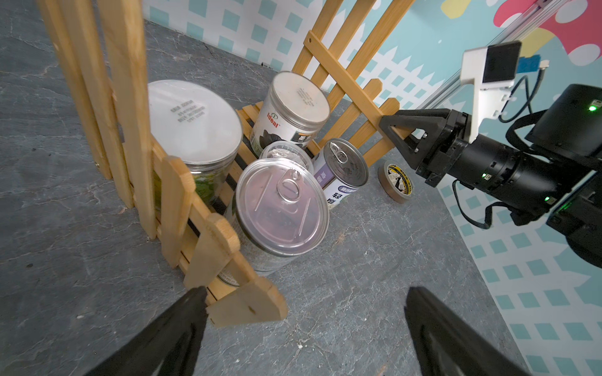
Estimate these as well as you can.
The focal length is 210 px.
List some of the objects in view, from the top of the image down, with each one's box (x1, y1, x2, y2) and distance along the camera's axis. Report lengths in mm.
jar with white lid: [250, 71, 330, 157], 253 mm
jar with white lid: [148, 80, 243, 205], 169 mm
purple and white can: [313, 138, 369, 210], 274 mm
clear plastic can: [224, 158, 329, 276], 153 mm
brown tape roll: [378, 161, 414, 203], 498 mm

